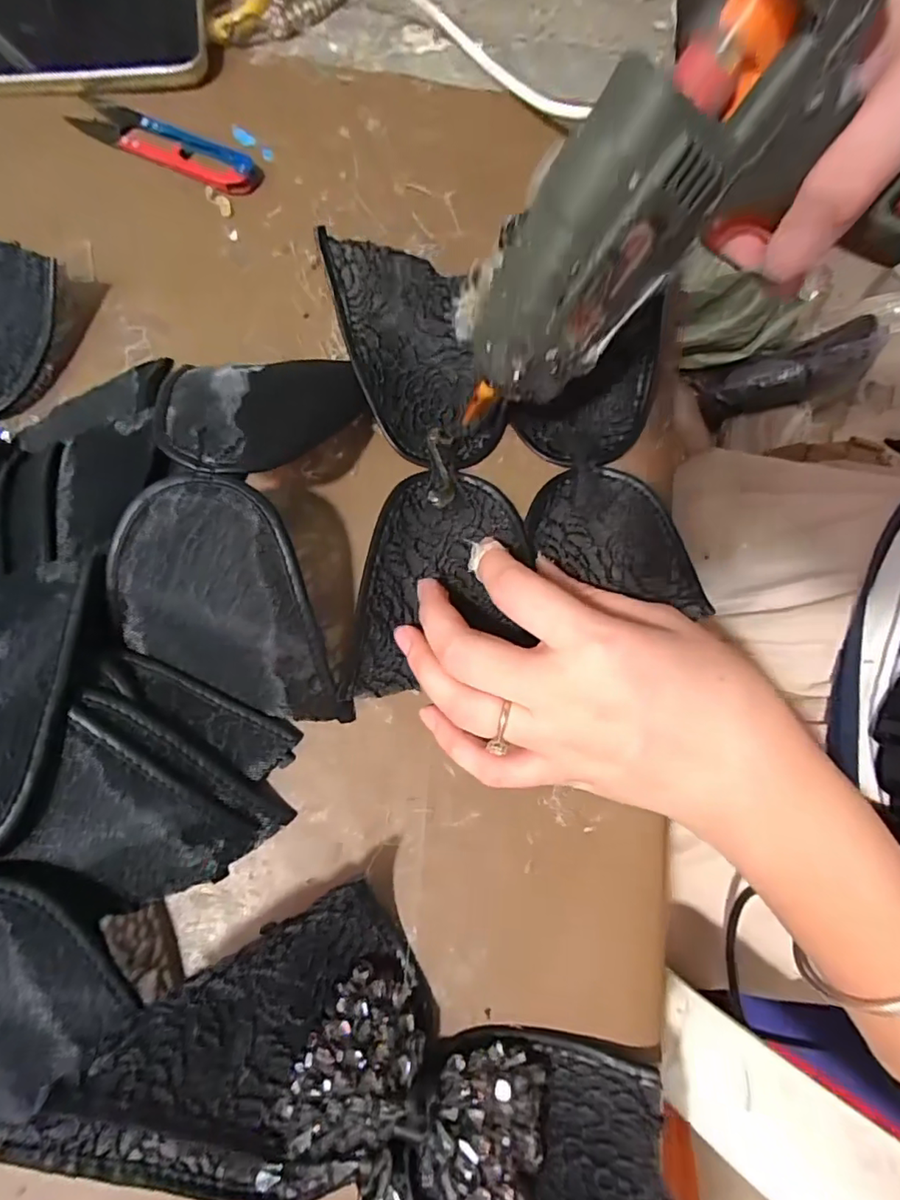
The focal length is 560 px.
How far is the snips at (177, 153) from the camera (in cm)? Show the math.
Edge pixels: (70, 117), (252, 192)
Physical size ≈ 10.9 cm
Size in the image = √((252 - 70)² + (192 - 117)²) = 197 px
Distance = focal length · physical size / size in the image = 560 · 10.9 / 197 = 31.0 cm
